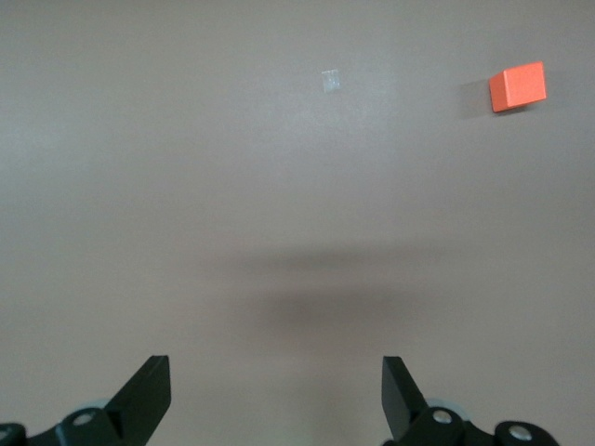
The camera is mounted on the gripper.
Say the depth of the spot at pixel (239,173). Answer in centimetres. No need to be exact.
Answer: The distance between the lens and the spot at pixel (239,173) is 57 cm.
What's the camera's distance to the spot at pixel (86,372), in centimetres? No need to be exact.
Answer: The spot at pixel (86,372) has a depth from the camera of 66 cm.
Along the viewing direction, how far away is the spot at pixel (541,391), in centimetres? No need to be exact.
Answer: The distance from the camera to the spot at pixel (541,391) is 58 cm.
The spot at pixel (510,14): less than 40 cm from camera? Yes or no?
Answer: no
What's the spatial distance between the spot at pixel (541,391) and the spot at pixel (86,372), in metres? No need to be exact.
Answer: The straight-line distance between the spot at pixel (541,391) and the spot at pixel (86,372) is 0.79 m.
